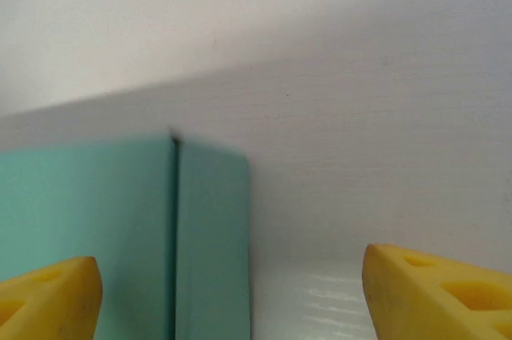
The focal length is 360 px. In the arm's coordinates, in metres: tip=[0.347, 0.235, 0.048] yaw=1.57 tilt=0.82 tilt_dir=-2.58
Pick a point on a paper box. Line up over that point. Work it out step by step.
Paper box: pixel (54, 196)
Going straight down, the gripper lands at: (271, 252)
Error right in the picture ~ -0.056 m
Error up in the picture ~ 0.019 m
Picture right, in the arm's axes = (cos(yaw), sin(yaw)) = (cos(1.57), sin(1.57)) = (0.001, 1.000)
Picture up, in the arm's axes = (-sin(yaw), cos(yaw)) = (-1.000, 0.001)
Move = error right * picture right + error up * picture up = -0.056 * (0.001, 1.000) + 0.019 * (-1.000, 0.001) = (-0.019, -0.056) m
Target = tip + move = (0.347, 0.235) + (-0.019, -0.056) = (0.328, 0.179) m
Distance to move = sqrt((-0.019)**2 + (-0.056)**2) = 0.059 m
Already lined up (within 0.02 m)? 0.059 >= 0.02, so no
